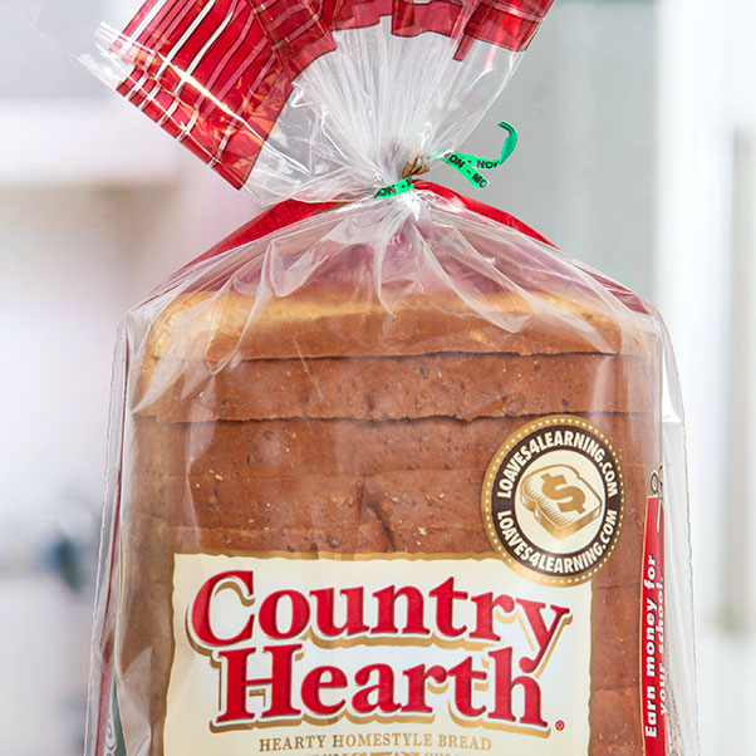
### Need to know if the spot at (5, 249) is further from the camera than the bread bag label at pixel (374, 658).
Yes

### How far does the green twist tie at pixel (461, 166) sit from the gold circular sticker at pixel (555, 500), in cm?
The distance is about 8.8 cm.

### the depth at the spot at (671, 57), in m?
I'd say 0.364 m.

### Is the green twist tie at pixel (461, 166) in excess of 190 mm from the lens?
Yes

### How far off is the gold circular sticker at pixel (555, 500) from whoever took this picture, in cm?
Roughly 27.8 cm from the viewpoint.

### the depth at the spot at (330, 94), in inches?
The spot at (330, 94) sits about 11.8 in away.

